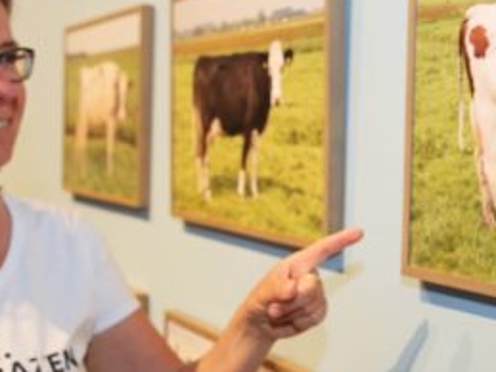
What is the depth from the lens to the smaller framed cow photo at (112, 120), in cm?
173.0
